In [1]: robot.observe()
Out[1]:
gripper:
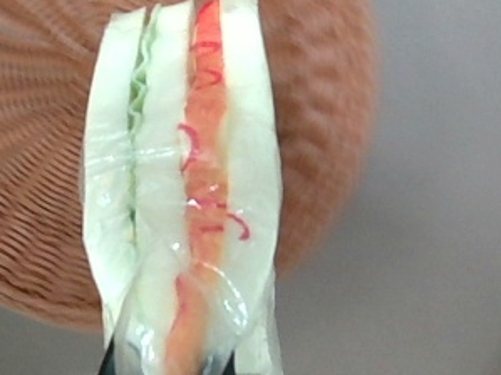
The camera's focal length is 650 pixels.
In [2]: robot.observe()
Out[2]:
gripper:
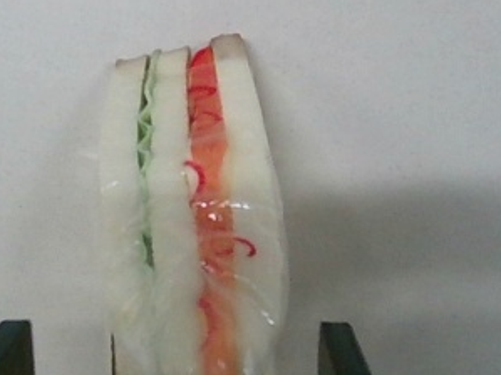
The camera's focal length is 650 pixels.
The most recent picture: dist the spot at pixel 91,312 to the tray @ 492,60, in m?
0.170 m
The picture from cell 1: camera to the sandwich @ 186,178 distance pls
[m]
0.156 m
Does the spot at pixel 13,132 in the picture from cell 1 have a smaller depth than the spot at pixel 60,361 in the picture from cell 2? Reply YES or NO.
NO
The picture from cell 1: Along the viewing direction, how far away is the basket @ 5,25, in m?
0.380 m
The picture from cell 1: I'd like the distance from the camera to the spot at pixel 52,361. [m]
0.451 m
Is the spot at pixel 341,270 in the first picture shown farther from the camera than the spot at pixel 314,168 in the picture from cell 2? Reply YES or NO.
YES
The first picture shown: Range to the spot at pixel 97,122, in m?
0.170 m
